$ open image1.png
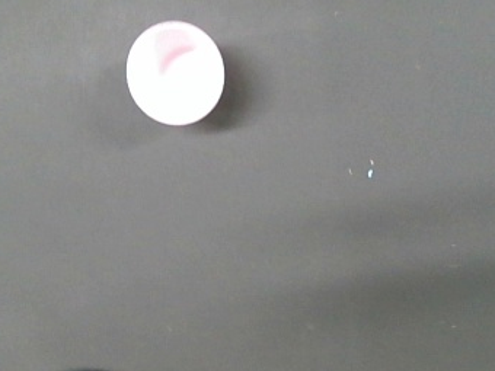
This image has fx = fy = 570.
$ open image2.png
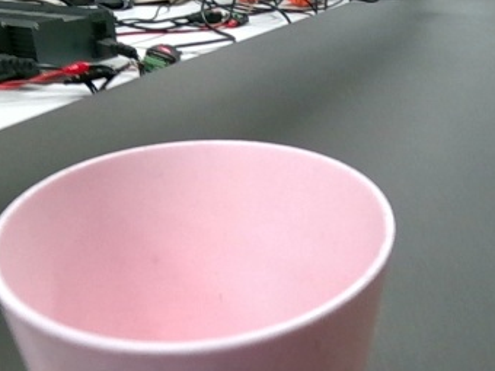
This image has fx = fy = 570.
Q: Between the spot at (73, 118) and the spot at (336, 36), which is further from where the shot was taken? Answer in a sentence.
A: The spot at (336, 36) is more distant.
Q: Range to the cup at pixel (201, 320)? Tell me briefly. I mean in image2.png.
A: Maybe 0.144 m.
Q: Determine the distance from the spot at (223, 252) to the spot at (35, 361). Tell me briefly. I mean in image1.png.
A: Estimated: 0.232 m.
